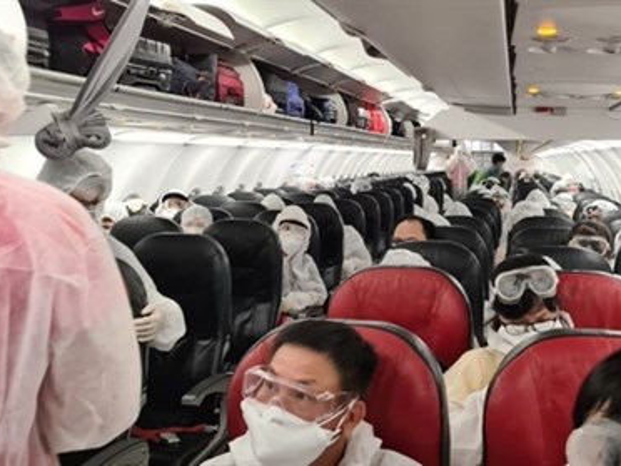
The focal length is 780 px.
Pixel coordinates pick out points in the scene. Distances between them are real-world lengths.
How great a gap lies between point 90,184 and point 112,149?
6445mm

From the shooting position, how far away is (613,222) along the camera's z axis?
279 inches

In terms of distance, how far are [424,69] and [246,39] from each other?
3.20 meters

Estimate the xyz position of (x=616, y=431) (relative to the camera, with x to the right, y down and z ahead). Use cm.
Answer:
(73, 47, 180)

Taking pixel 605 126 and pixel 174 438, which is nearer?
pixel 174 438

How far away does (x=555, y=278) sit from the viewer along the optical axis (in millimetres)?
3459

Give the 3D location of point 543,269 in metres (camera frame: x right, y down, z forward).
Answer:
(1.05, 0.17, 3.45)

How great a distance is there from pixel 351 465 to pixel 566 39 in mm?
1546

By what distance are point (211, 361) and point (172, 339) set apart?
715mm

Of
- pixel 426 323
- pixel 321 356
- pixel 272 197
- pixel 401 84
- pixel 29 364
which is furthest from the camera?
pixel 401 84

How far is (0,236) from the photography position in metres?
1.55

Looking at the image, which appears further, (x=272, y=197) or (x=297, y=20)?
(x=272, y=197)

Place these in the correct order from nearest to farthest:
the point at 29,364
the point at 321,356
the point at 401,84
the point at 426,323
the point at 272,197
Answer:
the point at 29,364 < the point at 321,356 < the point at 426,323 < the point at 272,197 < the point at 401,84

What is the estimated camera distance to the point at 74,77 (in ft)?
11.2

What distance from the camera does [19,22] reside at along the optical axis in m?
2.10

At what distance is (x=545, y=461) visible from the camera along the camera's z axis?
2.30m

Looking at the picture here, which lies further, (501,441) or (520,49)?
(520,49)

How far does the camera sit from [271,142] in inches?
517

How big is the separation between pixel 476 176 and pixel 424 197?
5483 millimetres

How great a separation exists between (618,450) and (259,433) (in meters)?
0.95

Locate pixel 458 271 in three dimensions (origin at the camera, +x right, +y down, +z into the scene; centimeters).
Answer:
(94, 24, 488)

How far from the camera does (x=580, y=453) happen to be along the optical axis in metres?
1.84

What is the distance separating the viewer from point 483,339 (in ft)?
14.4
